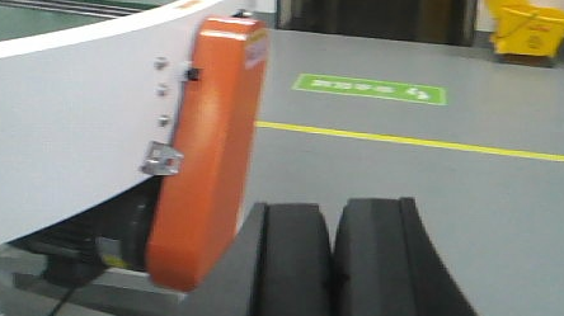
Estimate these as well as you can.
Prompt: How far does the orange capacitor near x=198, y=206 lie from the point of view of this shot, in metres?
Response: 0.899

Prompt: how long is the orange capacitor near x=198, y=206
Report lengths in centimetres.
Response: 40.6

